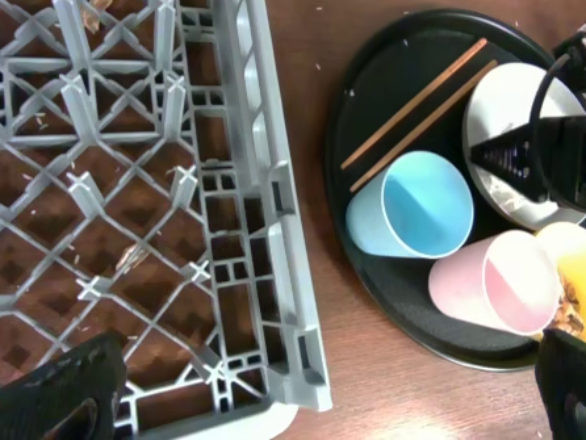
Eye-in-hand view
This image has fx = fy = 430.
Seen from the camera, the light-blue cup at [409, 210] lies at a depth of 35.5 cm.
From the viewpoint of this photo, the pink cup at [503, 289] is 36.9 cm away.
For the pink cup at [503, 289], the width is 9.5 cm.
Looking through the camera, the thin wooden chopstick at [480, 45] is about 47.0 cm away.
